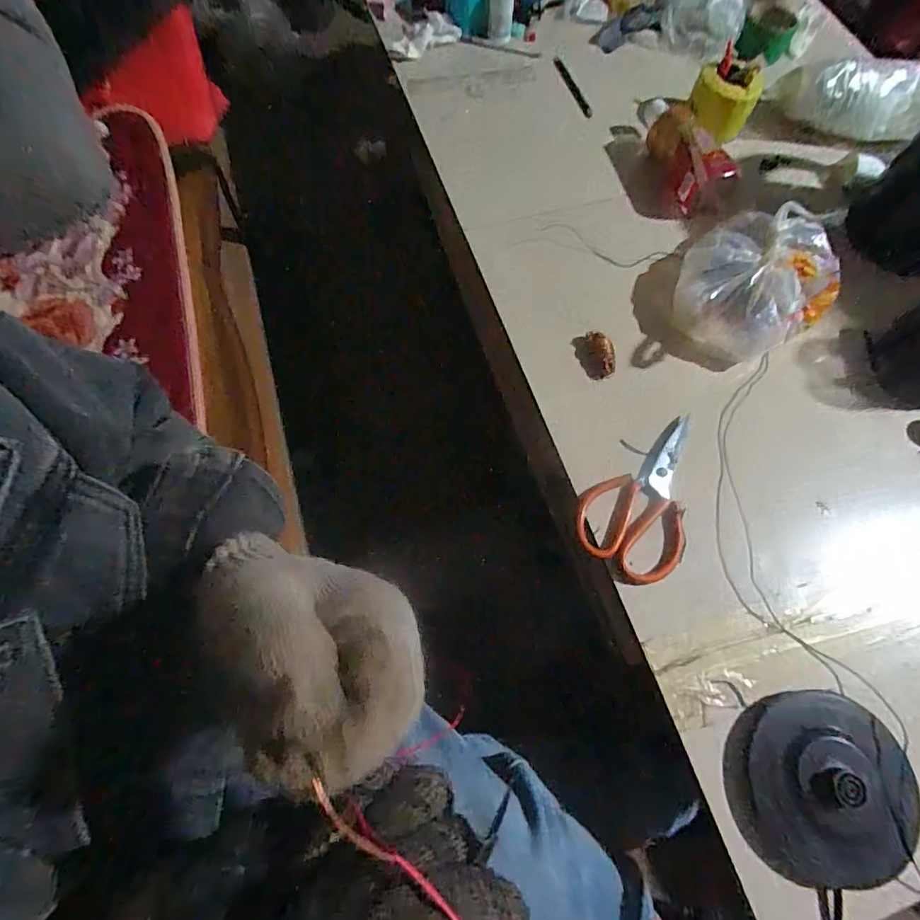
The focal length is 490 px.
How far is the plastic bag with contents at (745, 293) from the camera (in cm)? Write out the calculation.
Endpoints: (674, 325), (828, 237)
Actual size ≈ 21.0 cm
Apparent size = sqrt((828 - 674)^2 + (325 - 237)^2) = 177 px
Distance from the camera = focal length * actual size / apparent size = 490 * 21.0 / 177 = 58.1 cm
